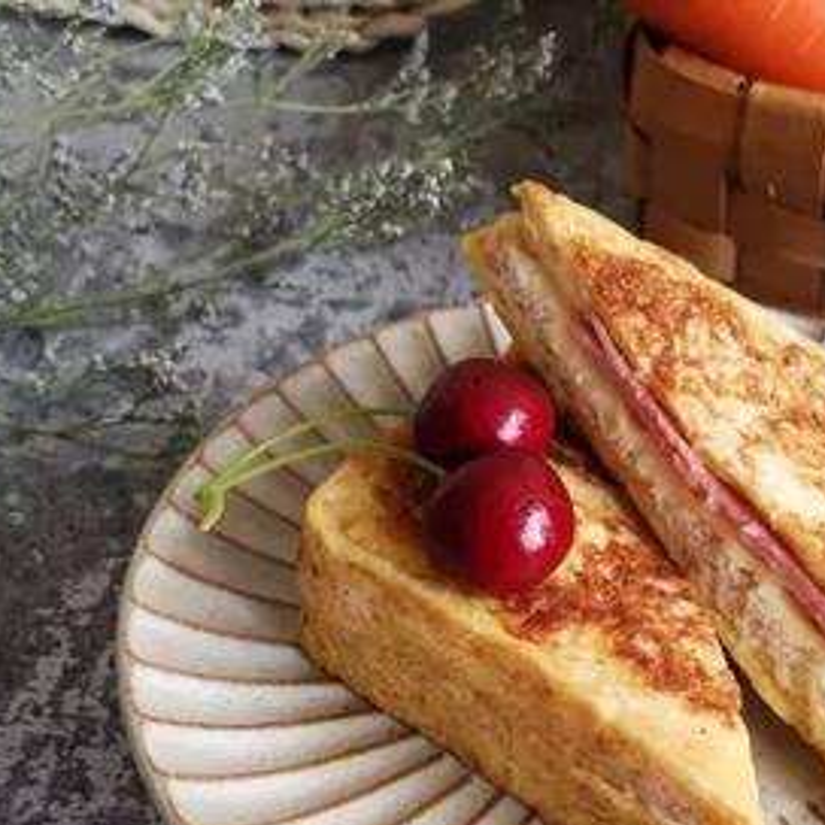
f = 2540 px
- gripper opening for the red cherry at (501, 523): 1.0 inches
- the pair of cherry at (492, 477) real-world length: 1.7 inches
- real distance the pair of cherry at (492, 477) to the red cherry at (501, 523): 0.4 inches
